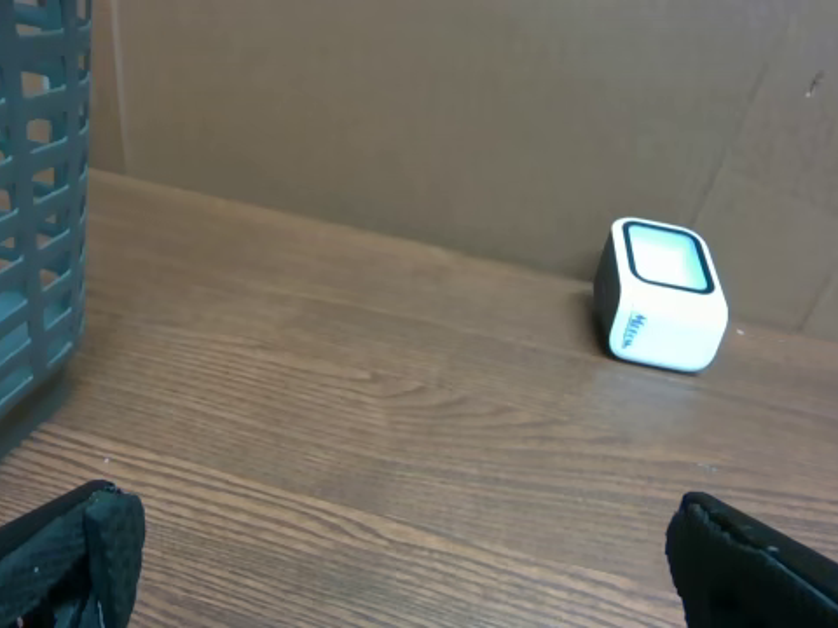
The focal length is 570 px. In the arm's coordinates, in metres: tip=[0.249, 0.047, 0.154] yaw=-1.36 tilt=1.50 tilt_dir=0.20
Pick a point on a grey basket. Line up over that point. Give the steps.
Grey basket: at (6, 304)
Where the gripper would land: below the image
Offset right in the image: about -0.169 m
Offset up in the image: about 0.161 m
Image right, in the arm's axes = (cos(yaw), sin(yaw)) = (cos(-1.36), sin(-1.36)) = (0.209, -0.978)
Image up, in the arm's axes = (-sin(yaw), cos(yaw)) = (0.978, 0.209)
Move = offset right * image right + offset up * image up = -0.169 * (0.209, -0.978) + 0.161 * (0.978, 0.209) = (0.122, 0.199) m
Target = tip + move = (0.249, 0.047) + (0.122, 0.199) = (0.371, 0.246) m
Length of the move = sqrt(0.122^2 + 0.199^2) = 0.233 m
Already lined up (within 0.02 m)? 0.233 >= 0.02, so no
